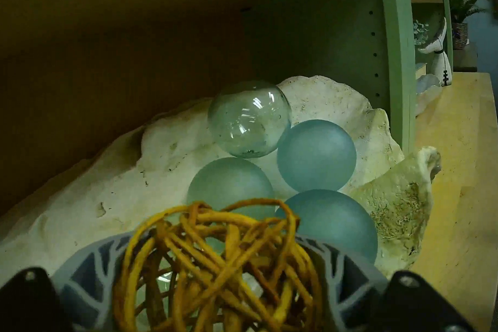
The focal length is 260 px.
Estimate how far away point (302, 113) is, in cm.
39.1
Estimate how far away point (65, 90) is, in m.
0.333
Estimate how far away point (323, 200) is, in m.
0.205
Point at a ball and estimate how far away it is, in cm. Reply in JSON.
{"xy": [316, 153], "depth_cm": 29.8}
